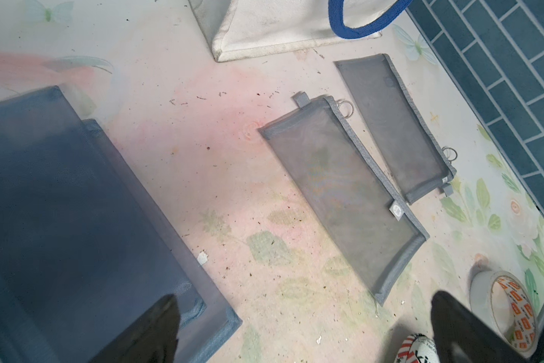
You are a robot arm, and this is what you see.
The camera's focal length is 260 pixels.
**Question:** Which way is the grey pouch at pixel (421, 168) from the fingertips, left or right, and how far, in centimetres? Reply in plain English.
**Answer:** Seen from the wrist camera, the grey pouch at pixel (421, 168) is offset from the fingertips by 17.7 cm to the right.

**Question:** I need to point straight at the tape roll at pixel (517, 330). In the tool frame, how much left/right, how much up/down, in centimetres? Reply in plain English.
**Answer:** To center the tape roll at pixel (517, 330) on the tool axis, the gripper moves 29.1 cm to the right and 27.3 cm down.

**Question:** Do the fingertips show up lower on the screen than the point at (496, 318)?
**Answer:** No.

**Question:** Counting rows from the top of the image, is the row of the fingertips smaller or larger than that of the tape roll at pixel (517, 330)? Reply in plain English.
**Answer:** The row number is smaller for the fingertips.

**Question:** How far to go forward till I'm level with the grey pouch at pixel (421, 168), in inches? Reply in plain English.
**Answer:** The grey pouch at pixel (421, 168) lies ahead of the gripper tips, along the gripper axis, by 10.8 in.

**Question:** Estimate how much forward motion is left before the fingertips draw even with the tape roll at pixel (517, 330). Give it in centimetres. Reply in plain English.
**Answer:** The axial distance from the jaws to the tape roll at pixel (517, 330) is 14.5 cm.

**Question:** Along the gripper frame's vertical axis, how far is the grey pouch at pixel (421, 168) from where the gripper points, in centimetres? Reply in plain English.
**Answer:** The gripper's vertical error to the grey pouch at pixel (421, 168), expressed in its own frame, is 11.1 cm down.

